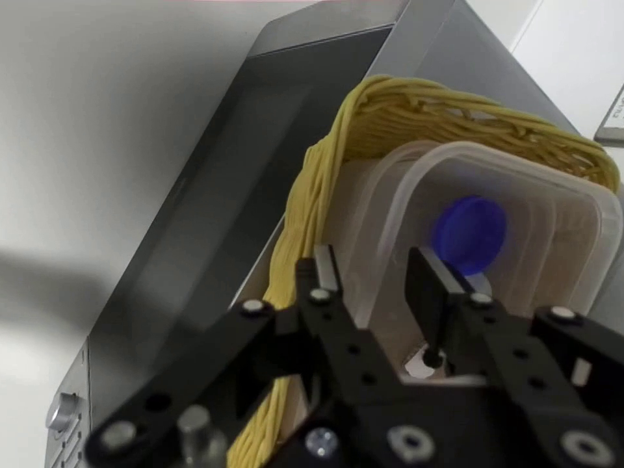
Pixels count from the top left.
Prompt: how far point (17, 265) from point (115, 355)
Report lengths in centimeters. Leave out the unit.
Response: 14.9

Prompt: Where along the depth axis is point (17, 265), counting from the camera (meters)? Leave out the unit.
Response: 0.401

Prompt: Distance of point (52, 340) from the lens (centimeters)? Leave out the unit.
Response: 43.3

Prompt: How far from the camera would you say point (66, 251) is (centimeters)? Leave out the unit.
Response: 41.7

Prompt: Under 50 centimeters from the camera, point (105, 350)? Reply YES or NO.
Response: YES

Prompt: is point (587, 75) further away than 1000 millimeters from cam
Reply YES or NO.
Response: NO

